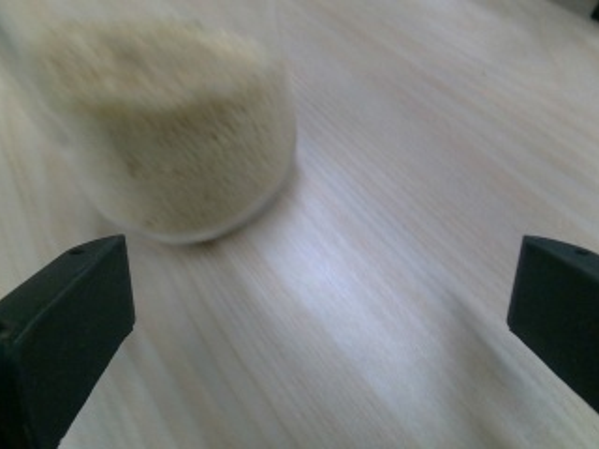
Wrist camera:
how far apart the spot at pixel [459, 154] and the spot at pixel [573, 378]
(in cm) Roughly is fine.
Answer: 12 cm
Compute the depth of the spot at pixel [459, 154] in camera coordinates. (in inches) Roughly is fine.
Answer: 7 in
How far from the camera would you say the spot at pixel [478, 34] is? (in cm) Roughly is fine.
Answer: 22 cm
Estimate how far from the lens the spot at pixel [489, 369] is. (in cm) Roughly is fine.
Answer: 15 cm
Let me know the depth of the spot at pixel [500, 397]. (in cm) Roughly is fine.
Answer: 14 cm
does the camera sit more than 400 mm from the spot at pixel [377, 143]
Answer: Nope
